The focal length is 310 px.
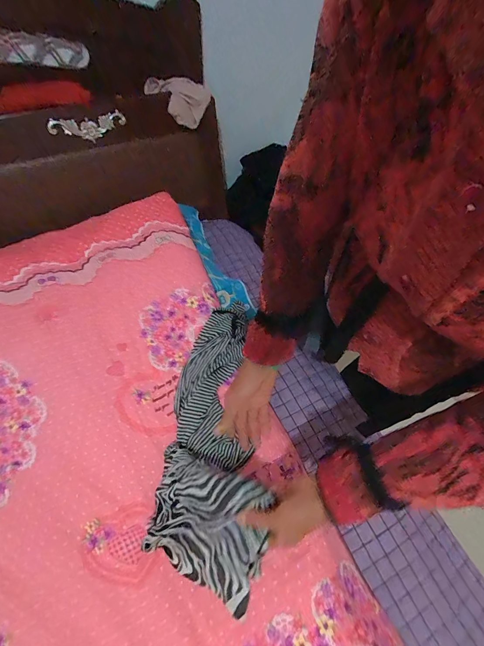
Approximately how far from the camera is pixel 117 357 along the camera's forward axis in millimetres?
682

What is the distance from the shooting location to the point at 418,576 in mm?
584

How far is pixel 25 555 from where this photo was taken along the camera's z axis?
0.530 metres

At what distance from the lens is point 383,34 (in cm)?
20.5

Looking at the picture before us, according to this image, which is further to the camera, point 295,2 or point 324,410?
point 295,2

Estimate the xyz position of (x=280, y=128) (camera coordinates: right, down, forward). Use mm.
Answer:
(147, -738, 1160)

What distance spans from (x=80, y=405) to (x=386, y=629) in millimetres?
678

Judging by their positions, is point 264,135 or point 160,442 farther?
point 264,135

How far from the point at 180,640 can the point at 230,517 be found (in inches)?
9.77

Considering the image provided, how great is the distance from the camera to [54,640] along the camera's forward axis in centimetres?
48.1

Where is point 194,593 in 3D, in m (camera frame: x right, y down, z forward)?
(-0.081, 0.459, 0.519)

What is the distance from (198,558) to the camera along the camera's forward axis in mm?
457

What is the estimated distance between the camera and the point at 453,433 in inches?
12.66

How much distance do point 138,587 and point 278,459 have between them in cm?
32.0

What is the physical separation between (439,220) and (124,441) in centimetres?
64.3

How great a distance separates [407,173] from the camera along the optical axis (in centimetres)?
24.1

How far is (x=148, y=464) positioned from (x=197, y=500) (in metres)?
0.180

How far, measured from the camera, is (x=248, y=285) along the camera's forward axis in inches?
36.28

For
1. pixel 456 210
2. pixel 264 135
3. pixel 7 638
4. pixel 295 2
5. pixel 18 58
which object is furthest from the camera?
pixel 264 135

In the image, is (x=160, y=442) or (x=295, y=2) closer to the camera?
(x=160, y=442)

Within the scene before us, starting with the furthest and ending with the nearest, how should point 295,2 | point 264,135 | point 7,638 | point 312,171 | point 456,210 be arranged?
point 264,135
point 295,2
point 7,638
point 312,171
point 456,210

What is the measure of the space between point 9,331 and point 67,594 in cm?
50.1

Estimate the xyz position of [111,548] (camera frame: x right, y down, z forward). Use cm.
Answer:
(-23.5, 40.5, 55.0)
